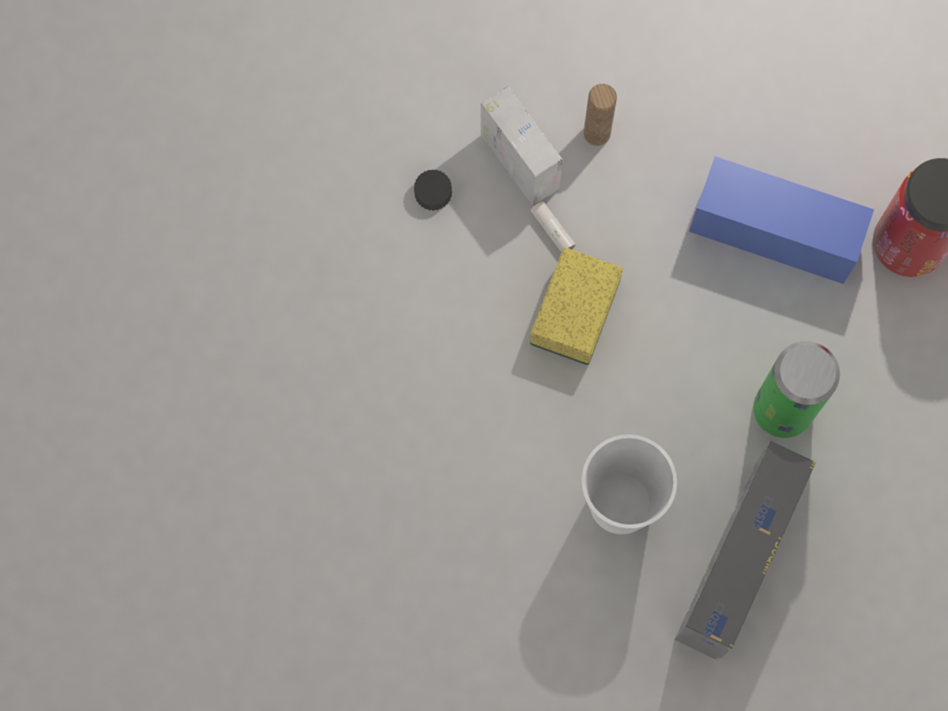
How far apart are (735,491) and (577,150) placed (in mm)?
341

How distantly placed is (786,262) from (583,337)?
0.201 metres

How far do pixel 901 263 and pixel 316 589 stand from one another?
0.581 m

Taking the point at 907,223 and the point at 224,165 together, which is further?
the point at 224,165

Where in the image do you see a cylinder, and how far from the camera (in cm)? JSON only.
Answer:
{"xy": [600, 114], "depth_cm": 164.9}

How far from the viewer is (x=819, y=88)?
1736 mm

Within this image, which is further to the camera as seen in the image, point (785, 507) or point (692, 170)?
point (692, 170)

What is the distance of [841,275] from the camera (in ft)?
5.474

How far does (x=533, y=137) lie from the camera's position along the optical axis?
1.644 metres

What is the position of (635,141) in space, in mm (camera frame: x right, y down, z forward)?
(147, -195, 1724)

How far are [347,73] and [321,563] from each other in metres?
0.452

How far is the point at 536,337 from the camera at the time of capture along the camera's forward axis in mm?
1644

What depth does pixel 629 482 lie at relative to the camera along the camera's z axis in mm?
1639

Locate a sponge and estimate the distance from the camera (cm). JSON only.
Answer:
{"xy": [576, 306], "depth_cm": 164.8}

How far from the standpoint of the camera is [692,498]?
5.378ft

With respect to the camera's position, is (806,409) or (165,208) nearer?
(806,409)

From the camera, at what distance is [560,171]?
5.465ft

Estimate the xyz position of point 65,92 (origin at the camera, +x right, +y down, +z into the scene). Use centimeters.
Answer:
(-37.4, -24.2, 174.0)

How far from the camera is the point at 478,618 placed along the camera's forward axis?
1614 mm
